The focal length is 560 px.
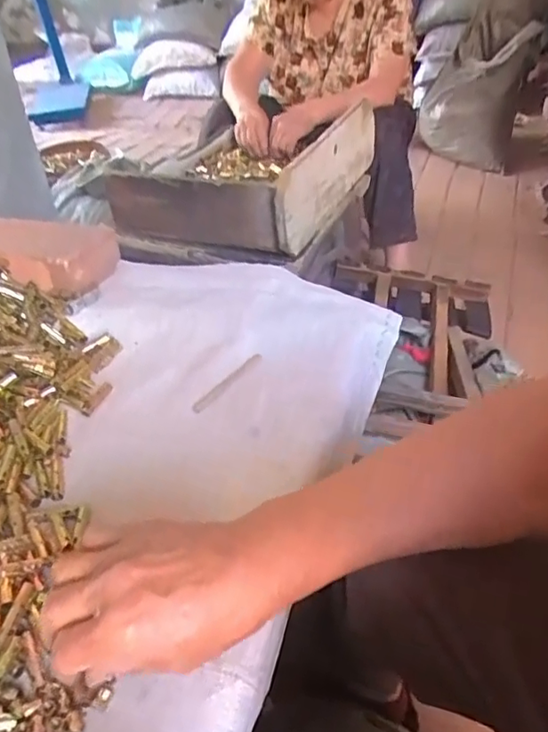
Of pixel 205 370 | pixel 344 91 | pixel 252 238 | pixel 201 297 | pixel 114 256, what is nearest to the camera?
pixel 205 370

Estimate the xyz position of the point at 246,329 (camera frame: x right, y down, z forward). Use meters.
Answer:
(-0.027, -0.036, 0.563)

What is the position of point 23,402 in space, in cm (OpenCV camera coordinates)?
(-23.1, 3.3, 52.0)

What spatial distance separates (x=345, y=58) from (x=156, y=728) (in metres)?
1.457

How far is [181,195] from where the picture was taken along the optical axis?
0.948 m

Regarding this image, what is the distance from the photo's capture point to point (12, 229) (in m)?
0.684

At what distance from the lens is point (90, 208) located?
1.478 m

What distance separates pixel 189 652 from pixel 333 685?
0.465 metres

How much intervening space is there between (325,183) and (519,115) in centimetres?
172.8

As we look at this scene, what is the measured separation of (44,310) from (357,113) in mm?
787

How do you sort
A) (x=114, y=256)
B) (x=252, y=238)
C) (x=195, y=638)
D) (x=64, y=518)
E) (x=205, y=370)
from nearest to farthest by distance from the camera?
1. (x=195, y=638)
2. (x=64, y=518)
3. (x=205, y=370)
4. (x=114, y=256)
5. (x=252, y=238)

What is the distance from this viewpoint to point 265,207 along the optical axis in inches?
35.54

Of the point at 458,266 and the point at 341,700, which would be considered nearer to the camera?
the point at 341,700

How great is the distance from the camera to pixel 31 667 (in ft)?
1.108

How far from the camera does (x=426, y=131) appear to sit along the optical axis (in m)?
2.253

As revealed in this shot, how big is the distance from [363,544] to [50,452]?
298mm

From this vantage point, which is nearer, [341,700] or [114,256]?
[341,700]

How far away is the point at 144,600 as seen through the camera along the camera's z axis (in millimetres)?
277

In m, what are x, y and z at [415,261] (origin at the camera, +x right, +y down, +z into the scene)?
(0.390, -0.289, 1.560)

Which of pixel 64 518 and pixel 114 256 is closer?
pixel 64 518

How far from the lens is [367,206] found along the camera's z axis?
4.458 feet

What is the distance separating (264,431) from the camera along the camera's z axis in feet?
1.517

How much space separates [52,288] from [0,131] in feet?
1.106
